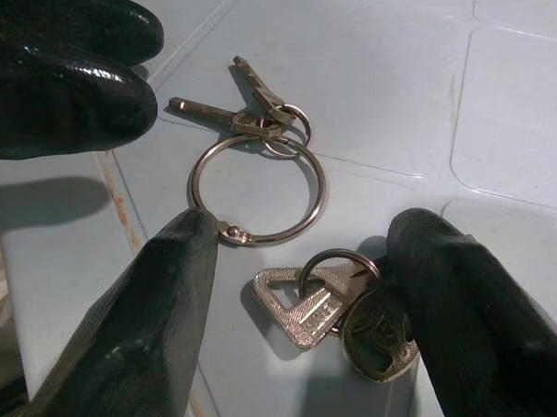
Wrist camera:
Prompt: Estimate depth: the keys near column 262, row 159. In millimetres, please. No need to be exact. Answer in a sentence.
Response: I'd estimate 133 millimetres.

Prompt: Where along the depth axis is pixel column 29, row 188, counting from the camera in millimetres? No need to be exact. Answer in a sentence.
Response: Its depth is about 114 millimetres.

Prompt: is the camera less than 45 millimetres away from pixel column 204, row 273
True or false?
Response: False

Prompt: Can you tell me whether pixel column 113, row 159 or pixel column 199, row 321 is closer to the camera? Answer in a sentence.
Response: It's pixel column 199, row 321.

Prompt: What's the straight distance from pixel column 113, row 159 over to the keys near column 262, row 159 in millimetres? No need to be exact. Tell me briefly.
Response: roughly 51 millimetres

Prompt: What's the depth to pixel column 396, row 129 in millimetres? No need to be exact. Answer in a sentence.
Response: It's 145 millimetres away.

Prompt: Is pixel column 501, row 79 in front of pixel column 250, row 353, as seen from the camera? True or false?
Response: False

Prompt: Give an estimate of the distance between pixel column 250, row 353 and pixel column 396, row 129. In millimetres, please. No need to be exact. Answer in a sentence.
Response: I'd say 100 millimetres.

